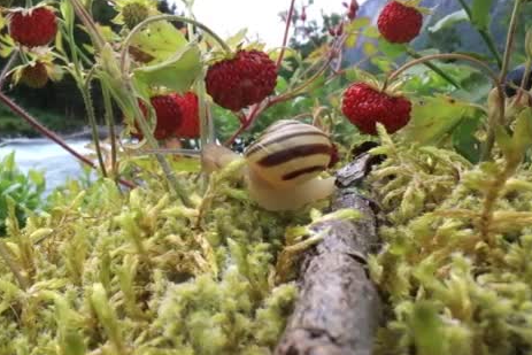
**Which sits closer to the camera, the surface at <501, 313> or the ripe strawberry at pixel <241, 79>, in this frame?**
Going with the surface at <501, 313>.

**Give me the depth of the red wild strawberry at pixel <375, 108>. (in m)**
Depth: 0.19 m.

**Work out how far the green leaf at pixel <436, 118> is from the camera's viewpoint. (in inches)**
7 in or so.

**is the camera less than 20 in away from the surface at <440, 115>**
Yes.

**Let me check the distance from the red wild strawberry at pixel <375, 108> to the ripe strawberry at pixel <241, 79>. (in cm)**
The distance is about 4 cm.

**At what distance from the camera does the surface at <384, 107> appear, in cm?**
The depth is 19 cm.

